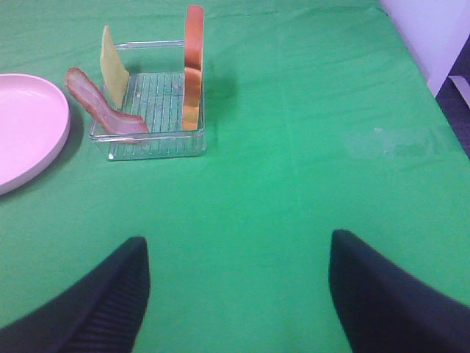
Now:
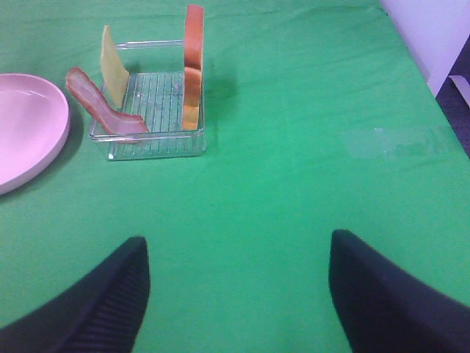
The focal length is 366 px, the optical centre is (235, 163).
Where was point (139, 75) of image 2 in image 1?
[139, 75]
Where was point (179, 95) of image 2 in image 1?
[179, 96]
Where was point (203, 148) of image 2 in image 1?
[203, 149]
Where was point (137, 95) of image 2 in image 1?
[137, 95]
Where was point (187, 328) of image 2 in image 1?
[188, 328]
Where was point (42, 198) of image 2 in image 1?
[43, 198]
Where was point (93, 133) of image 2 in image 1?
[93, 133]
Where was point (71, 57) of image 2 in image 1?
[71, 57]
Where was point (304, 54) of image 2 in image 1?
[304, 54]
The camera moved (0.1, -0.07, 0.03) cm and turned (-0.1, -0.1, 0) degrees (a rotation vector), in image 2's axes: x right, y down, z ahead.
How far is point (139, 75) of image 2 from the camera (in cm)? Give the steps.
In image 1: (139, 75)
Lens distortion: small
With the camera's turn undone = (139, 75) rotated by (0.1, 0.1, 0) degrees = (140, 74)
Disparity in x = 140 - 139 = 1 px, too small to triangulate
Depth by eye ≈ 56.0 cm
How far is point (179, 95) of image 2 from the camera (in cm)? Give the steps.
In image 1: (179, 96)
Lens distortion: small
With the camera's turn undone = (179, 96) rotated by (0.1, 0.1, 0) degrees = (180, 95)
Disparity in x = 180 - 179 = 1 px, too small to triangulate
Depth by eye ≈ 53.0 cm
